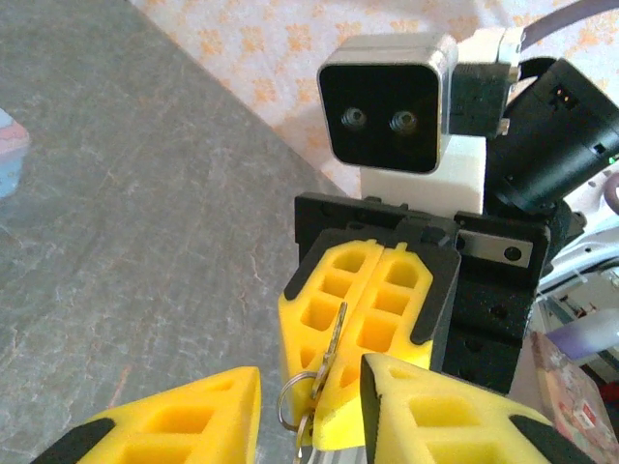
Q1. Between the spot at pixel (146, 144) and the key at (335, 335), what's the distance (meters)?
A1. 0.501 metres

Q2. From the camera, how far is the spot at pixel (156, 355) (meters)?
A2. 0.370 metres

Q3. Let me know how far beyond the spot at pixel (144, 427) the key at (335, 335) sits along the viewing direction. Answer in meters.
A3. 0.046 metres

Q4. Kindly provide the distance between the spot at pixel (595, 20) and the spot at pixel (235, 318). Answer in meters.
A4. 0.665 metres

Q5. How far does the spot at pixel (533, 171) sit from the spot at pixel (144, 427) (meters)?
A5. 0.192 metres

Q6. Which object lies further away from the lens, the spot at pixel (595, 20) or the spot at pixel (235, 318)?
A6. the spot at pixel (595, 20)

